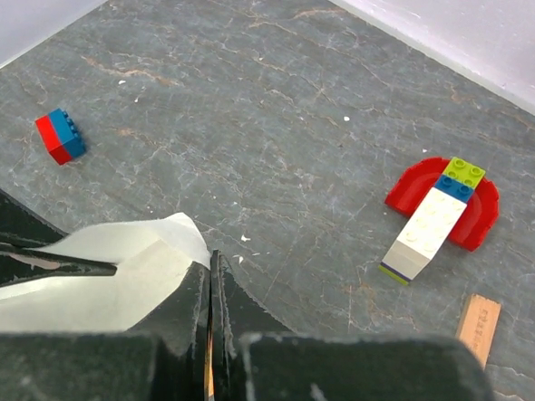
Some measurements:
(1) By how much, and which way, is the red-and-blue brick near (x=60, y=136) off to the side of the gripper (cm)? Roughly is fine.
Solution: Around 20 centimeters to the left.
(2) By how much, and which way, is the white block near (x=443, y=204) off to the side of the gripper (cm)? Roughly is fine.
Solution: Around 20 centimeters to the right.
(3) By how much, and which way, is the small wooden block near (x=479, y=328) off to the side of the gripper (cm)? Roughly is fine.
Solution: Around 24 centimeters to the right.
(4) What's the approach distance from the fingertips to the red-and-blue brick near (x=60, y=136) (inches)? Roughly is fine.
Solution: Still 13 inches.
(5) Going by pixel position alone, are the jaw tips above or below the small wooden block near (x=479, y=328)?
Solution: The jaw tips appear above the small wooden block near (x=479, y=328) in the image.
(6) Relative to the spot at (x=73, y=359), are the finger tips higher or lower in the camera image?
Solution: In the camera image, the finger tips appear higher than the spot at (x=73, y=359).
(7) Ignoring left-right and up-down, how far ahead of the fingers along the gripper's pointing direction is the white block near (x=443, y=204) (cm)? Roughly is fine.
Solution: Approx. 14 centimeters.
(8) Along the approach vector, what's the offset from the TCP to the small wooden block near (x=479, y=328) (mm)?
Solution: 63 millimeters forward.
